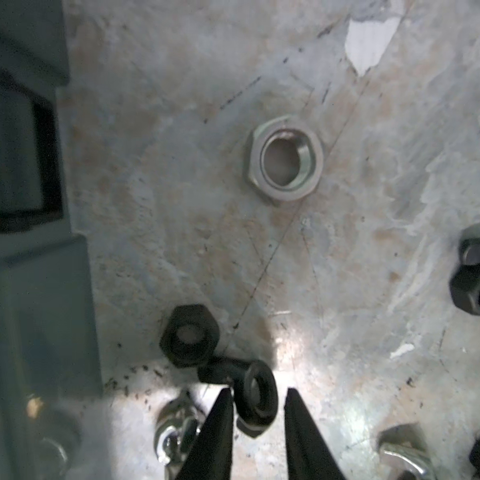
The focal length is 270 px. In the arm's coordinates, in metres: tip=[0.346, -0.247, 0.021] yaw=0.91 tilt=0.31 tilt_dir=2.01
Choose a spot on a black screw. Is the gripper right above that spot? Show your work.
Black screw: pixel (256, 401)
Going straight down, the gripper lands at: (256, 401)
Offset right in the picture ≈ 0.000 m
Offset up in the picture ≈ -0.003 m
Picture right, in the arm's axes = (cos(yaw), sin(yaw)) = (cos(0.91), sin(0.91)) = (0.614, 0.790)
Picture up, in the arm's axes = (-sin(yaw), cos(yaw)) = (-0.790, 0.614)
Move = offset right × picture right + offset up × picture up = 0.000 × (0.614, 0.790) + (-0.003) × (-0.790, 0.614) = (0.002, -0.002) m
Goal = tip + move = (0.346, -0.247) + (0.002, -0.002) = (0.348, -0.249) m
Distance to move = √(0.002² + (-0.002)²) = 0.003 m
Lined up (within 0.02 m)? 0.003 < 0.02, so yes
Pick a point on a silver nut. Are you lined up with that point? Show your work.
Silver nut: pixel (281, 160)
Going straight down, the gripper lands at: (256, 401)
Offset right in the picture ≈ 0.010 m
Offset up in the picture ≈ 0.077 m
Picture right, in the arm's axes = (cos(yaw), sin(yaw)) = (cos(0.91), sin(0.91)) = (0.614, 0.790)
Picture up, in the arm's axes = (-sin(yaw), cos(yaw)) = (-0.790, 0.614)
Move = offset right × picture right + offset up × picture up = 0.010 × (0.614, 0.790) + 0.077 × (-0.790, 0.614) = (-0.055, 0.055) m
Goal = tip + move = (0.346, -0.247) + (-0.055, 0.055) = (0.291, -0.192) m
Distance to move = √((-0.055)² + 0.055²) = 0.078 m
Lined up (within 0.02 m)? 0.078 ≥ 0.02, so no
